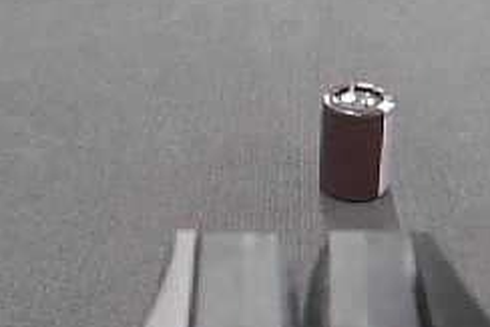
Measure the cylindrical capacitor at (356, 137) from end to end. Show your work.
Actual size ≈ 5.0 cm
Opposite edges: (353, 201), (359, 83)
Size in the image = √((359 - 353)² + (201 - 83)²) = 118 px
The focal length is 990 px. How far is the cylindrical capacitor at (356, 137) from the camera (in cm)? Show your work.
Distance from the camera = focal length × actual size / size in the image = 990 × 5.0 / 118 = 41.9 cm
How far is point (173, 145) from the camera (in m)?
0.447
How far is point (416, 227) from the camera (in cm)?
40.5
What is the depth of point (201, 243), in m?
0.111
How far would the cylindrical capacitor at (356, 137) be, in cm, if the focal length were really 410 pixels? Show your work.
Distance from the camera = focal length × actual size / size in the image = 410 × 5.0 / 118 = 17.4 cm
